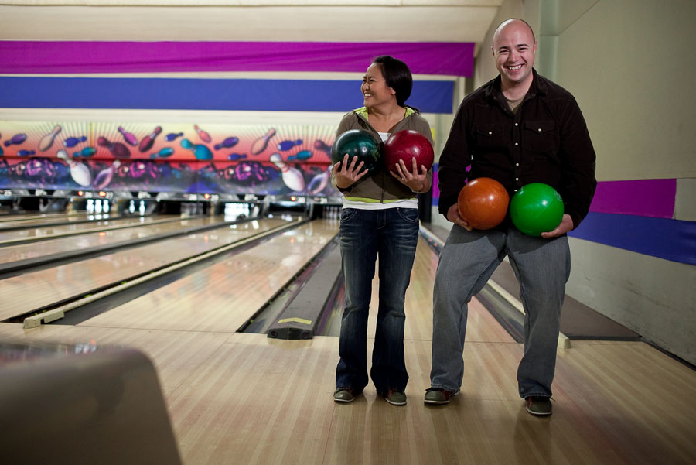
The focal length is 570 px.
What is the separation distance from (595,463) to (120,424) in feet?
4.32

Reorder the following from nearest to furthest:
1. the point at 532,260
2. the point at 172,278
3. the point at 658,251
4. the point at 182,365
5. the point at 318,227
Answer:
the point at 532,260
the point at 182,365
the point at 658,251
the point at 172,278
the point at 318,227

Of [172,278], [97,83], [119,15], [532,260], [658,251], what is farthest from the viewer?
[97,83]

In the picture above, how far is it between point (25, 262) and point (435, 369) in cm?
393

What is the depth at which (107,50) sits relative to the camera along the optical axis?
6176 mm

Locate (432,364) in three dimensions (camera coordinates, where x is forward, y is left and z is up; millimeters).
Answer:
(1947, -289, -449)

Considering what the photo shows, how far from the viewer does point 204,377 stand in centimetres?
216

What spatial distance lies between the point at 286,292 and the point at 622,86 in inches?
98.4

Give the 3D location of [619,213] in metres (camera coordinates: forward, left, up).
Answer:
(3.22, -1.53, 0.11)

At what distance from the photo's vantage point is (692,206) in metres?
2.48

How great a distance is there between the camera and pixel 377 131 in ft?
6.33

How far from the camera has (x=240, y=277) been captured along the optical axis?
4512mm

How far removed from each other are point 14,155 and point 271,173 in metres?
5.21

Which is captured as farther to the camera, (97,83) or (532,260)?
(97,83)

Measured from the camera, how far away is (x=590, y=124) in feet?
11.9

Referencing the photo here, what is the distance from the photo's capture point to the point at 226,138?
36.7 ft

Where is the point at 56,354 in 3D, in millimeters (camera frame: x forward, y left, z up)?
(730, 374, -156)

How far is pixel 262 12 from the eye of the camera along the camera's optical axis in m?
5.49

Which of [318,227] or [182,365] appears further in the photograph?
[318,227]

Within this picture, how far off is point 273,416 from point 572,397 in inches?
42.0

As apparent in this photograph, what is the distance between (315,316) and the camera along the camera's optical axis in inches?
121

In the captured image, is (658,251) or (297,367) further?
(658,251)

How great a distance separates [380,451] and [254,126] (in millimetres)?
10095
